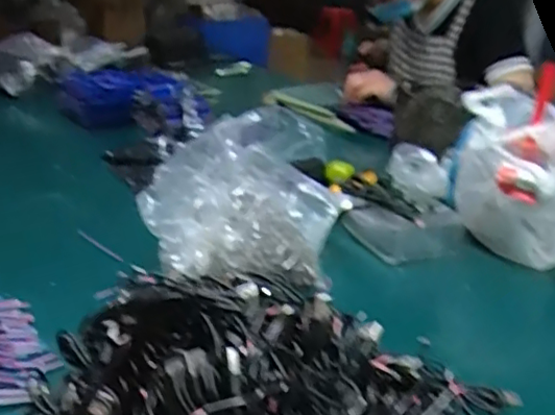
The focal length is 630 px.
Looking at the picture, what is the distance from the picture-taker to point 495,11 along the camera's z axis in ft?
4.05

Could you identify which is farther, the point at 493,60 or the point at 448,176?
the point at 493,60

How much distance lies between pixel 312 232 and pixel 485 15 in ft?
2.37

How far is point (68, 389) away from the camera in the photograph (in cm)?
45.5

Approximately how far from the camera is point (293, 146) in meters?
1.06

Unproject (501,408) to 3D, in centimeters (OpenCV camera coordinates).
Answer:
(17.3, 15.5, 49.0)

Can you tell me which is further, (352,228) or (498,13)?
(498,13)

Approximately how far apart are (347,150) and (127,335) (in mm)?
988

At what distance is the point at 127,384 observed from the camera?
38.0 centimetres

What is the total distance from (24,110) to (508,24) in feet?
3.23

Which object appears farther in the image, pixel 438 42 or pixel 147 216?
pixel 438 42

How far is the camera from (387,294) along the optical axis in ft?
2.54

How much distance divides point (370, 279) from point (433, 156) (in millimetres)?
238

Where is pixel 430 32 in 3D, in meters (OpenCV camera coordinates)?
(0.322, -0.368, 1.365)

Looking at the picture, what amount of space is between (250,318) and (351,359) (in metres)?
0.07

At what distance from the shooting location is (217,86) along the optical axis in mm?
1412

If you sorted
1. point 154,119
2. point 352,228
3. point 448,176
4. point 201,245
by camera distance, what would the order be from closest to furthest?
1. point 201,245
2. point 352,228
3. point 448,176
4. point 154,119

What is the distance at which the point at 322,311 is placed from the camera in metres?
0.36

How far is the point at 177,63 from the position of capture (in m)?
1.78

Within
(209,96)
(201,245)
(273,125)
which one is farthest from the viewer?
(209,96)

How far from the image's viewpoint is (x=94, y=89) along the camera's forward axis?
1229mm

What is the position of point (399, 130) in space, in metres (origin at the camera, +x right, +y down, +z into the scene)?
(0.180, -0.114, 0.954)

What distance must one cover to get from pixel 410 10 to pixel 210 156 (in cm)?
60.6
